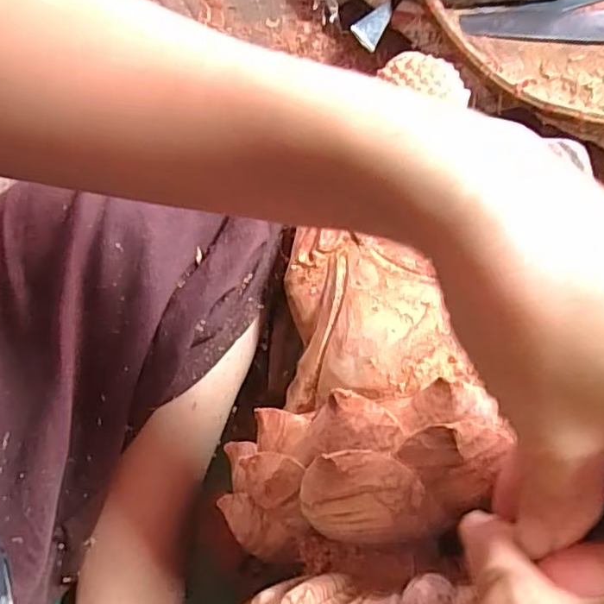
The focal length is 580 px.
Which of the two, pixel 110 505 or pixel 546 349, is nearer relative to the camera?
pixel 546 349

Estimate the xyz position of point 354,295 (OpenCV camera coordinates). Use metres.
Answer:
(0.025, -0.003, 0.287)

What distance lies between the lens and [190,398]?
13.01 inches

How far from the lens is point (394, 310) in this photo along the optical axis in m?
0.270

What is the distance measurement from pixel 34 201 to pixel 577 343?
295mm

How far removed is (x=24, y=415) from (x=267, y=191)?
0.221 metres

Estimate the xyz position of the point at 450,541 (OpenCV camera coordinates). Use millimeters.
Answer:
(56, 91, 224)

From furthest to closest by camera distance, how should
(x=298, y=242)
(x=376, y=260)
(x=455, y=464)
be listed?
1. (x=298, y=242)
2. (x=376, y=260)
3. (x=455, y=464)

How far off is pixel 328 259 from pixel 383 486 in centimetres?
13.2

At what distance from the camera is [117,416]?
0.308 metres

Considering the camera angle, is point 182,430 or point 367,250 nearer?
point 367,250

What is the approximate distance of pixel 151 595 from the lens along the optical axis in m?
0.339

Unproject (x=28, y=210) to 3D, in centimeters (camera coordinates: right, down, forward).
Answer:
(-15.5, -5.2, 31.9)

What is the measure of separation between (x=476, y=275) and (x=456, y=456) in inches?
3.87

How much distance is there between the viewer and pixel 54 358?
30.1 centimetres

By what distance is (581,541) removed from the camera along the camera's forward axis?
161 millimetres

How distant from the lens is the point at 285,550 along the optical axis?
0.261 m

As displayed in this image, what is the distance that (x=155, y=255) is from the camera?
0.308 metres

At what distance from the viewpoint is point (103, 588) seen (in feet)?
1.099

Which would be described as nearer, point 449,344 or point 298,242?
point 449,344

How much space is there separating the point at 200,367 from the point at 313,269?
3.41 inches

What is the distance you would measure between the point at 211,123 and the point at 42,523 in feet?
0.816

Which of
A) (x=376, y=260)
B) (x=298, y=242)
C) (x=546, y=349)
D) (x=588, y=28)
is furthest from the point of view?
(x=588, y=28)
